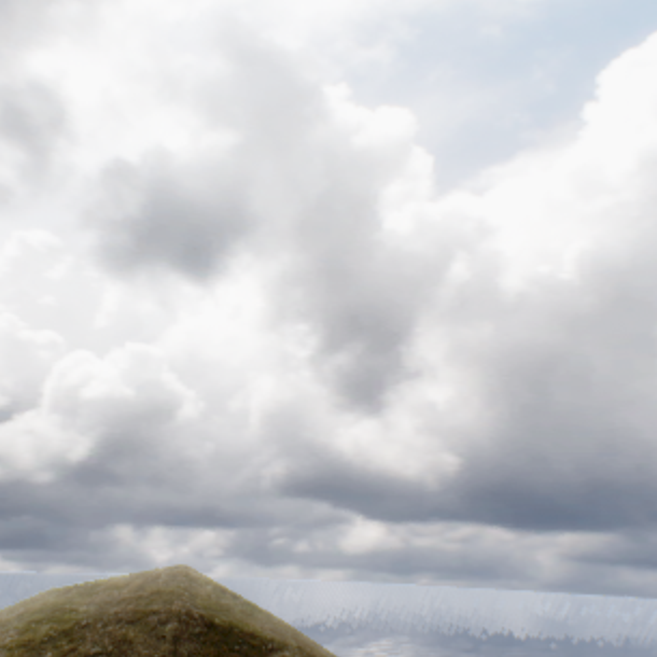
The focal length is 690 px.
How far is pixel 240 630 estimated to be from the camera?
36.2ft

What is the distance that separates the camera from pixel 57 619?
10.7 meters

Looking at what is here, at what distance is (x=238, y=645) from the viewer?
10.7 metres

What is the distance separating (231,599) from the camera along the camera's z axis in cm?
1292

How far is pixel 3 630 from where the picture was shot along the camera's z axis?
10.5 metres

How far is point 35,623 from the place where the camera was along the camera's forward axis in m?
10.6
